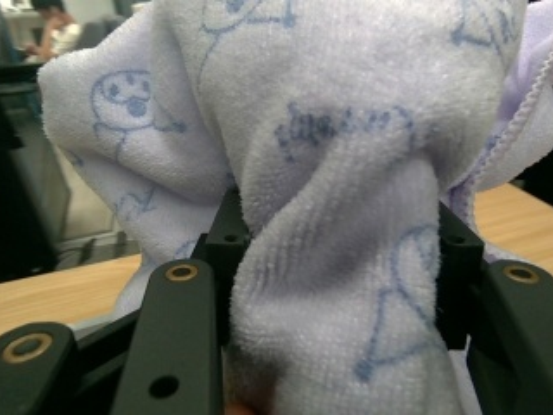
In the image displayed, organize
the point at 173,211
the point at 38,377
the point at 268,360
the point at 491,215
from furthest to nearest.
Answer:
the point at 491,215, the point at 173,211, the point at 268,360, the point at 38,377

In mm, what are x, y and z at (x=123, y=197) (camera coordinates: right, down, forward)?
(-45, -3, 111)

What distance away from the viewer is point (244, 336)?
0.08 metres

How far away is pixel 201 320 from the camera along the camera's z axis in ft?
0.20

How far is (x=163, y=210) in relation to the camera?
11.0 cm

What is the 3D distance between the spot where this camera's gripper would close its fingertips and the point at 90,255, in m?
1.69

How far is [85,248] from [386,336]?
5.884ft

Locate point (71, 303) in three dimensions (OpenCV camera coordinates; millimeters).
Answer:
(-225, 106, 418)

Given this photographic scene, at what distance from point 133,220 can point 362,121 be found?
0.07 meters

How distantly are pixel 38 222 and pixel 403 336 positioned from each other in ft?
5.08

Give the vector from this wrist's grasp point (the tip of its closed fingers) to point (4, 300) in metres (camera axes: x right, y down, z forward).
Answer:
(-0.320, 0.097, 0.316)

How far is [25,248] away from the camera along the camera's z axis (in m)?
1.30

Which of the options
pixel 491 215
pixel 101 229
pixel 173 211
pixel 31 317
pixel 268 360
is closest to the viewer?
pixel 268 360

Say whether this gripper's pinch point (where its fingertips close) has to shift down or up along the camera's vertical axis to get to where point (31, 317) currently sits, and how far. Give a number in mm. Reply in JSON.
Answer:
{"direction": "down", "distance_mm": 109}

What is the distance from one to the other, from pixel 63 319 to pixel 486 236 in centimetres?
51.0

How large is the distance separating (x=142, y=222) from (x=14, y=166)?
138.6 cm

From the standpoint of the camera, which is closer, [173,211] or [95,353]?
[95,353]

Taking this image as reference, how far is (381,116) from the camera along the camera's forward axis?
0.215 feet

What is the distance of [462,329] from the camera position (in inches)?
3.20

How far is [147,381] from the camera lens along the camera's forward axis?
0.166 feet

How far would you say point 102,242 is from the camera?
167.5 centimetres

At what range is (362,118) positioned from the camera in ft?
0.22

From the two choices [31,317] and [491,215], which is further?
[491,215]

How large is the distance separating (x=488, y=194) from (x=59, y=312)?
23.59 inches

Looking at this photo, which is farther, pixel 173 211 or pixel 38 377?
pixel 173 211

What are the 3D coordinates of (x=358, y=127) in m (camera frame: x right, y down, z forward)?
(0.015, -0.014, 0.066)

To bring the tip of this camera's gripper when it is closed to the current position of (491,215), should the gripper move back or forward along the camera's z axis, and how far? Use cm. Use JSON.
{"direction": "forward", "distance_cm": 40.6}
